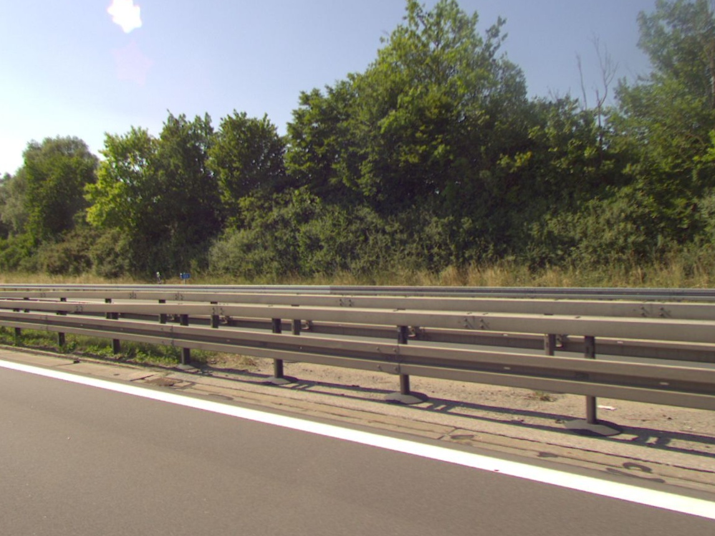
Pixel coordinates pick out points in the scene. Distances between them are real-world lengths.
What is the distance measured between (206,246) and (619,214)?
24.2m

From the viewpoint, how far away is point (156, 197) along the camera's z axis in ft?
132

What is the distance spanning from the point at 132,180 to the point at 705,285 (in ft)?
119

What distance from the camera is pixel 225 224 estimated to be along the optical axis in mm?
44020

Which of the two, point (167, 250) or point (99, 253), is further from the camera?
point (99, 253)

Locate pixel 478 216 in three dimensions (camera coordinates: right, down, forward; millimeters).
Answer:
(5059, -2115, 26827)

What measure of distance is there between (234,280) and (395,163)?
11.8 meters

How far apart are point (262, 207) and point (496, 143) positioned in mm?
13835

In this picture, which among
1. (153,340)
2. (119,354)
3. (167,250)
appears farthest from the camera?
(167,250)

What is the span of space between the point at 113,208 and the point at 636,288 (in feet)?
115

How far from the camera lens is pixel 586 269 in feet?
77.3

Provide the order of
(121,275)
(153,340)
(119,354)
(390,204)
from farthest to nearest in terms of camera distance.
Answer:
(121,275) > (390,204) > (119,354) > (153,340)

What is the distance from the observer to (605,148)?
26.3 metres

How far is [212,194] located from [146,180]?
5.10 metres

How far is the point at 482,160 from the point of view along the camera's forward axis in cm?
2712

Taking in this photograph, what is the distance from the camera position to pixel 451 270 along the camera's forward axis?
2588cm

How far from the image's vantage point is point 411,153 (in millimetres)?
28852

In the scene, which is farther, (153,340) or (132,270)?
(132,270)

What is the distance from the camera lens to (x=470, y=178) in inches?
1068

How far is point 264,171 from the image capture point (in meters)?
36.0

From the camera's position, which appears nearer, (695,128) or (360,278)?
(695,128)

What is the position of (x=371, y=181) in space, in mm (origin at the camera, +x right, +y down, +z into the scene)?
(632, -3970, 29423)

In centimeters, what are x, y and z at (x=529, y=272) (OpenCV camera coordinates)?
(660, 15, 2464)
